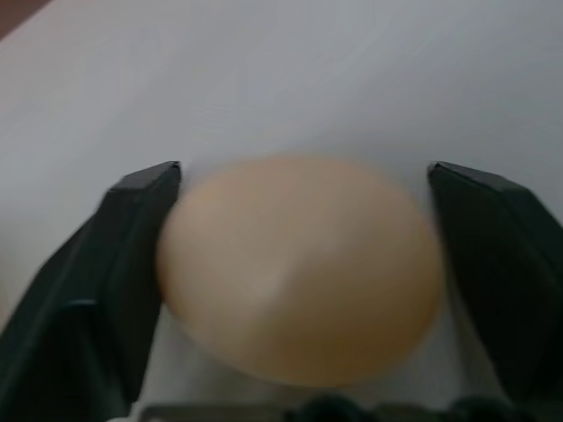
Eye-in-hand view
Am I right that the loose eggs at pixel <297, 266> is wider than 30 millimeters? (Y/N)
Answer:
Y
